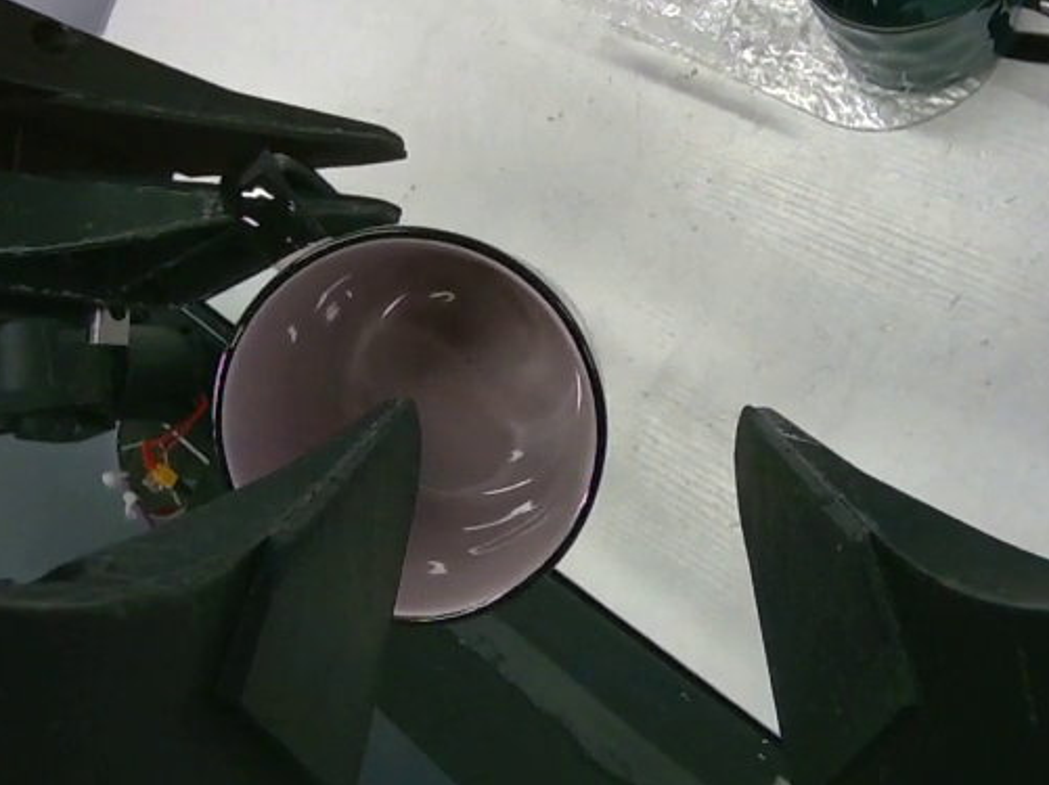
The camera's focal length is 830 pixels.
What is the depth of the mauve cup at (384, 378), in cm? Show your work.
Physical size ≈ 8.7 cm
Endpoints: (269, 285), (575, 533)
Size in pixels = √((575 - 269)² + (533 - 285)²) = 394 px
Distance = focal length · physical size / size in pixels = 830 · 8.7 / 394 = 18.3 cm
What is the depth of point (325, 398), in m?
0.21
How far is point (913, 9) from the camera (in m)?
0.38
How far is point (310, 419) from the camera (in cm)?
20.5
